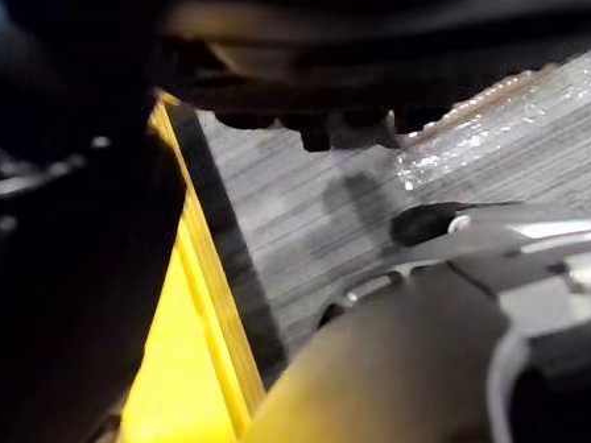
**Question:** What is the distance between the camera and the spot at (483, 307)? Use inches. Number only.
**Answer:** 4.4

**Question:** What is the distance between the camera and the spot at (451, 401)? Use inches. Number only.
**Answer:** 3.5

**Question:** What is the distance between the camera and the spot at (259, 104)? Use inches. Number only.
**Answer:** 2.4

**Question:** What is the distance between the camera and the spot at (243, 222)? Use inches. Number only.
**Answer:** 29.0

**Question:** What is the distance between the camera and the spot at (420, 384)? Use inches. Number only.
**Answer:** 3.8

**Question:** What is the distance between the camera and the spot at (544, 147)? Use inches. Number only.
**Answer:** 23.1

